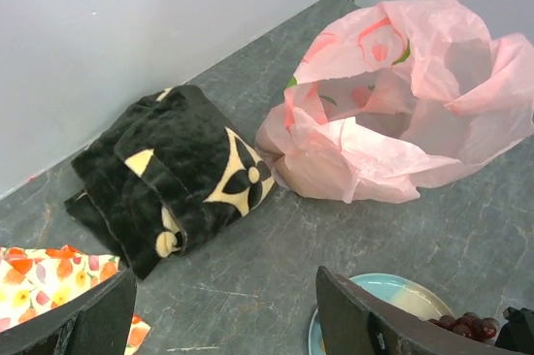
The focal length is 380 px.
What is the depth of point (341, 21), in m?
0.501
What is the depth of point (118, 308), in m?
0.127
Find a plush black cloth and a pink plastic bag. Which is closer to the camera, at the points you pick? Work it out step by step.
Plush black cloth: at (170, 175), depth ≈ 54.1 cm
Pink plastic bag: at (405, 99), depth ≈ 64.2 cm
Compare the depths: 54.1 < 64.2
Answer: plush black cloth
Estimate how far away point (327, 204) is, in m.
0.602
